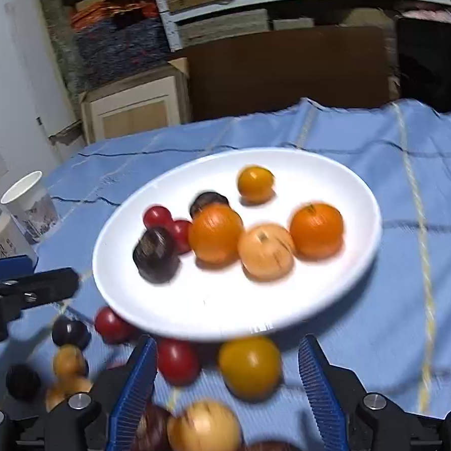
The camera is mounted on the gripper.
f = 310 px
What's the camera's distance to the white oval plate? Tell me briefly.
23.3 cm.
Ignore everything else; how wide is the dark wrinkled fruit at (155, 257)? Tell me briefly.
Approximately 3.8 cm.
